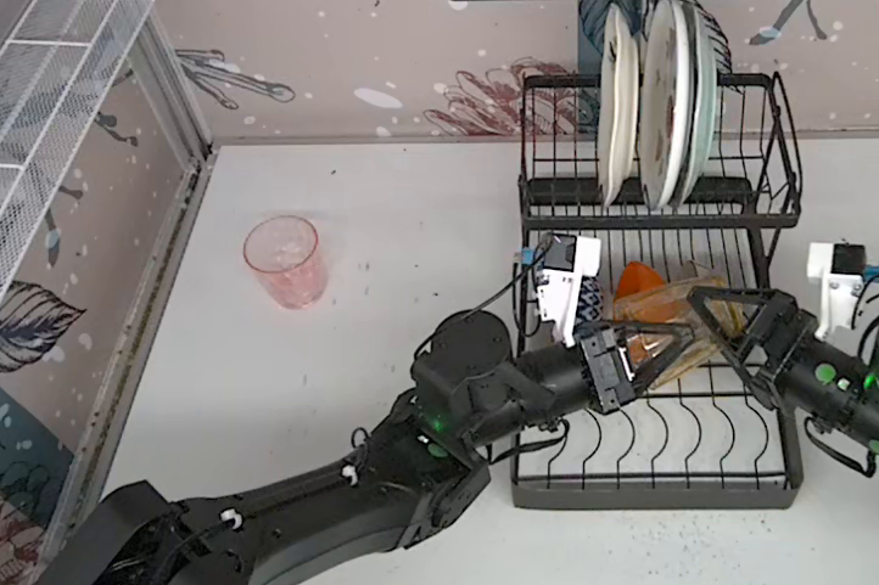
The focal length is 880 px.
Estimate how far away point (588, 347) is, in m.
0.670
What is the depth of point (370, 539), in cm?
57.7
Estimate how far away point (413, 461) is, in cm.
63.6
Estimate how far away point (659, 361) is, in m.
0.719
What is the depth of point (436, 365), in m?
0.617
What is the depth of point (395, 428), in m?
0.675
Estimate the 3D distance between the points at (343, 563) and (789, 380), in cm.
35.6
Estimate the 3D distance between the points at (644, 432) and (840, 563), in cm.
22.9
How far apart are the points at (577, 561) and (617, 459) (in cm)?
10.6
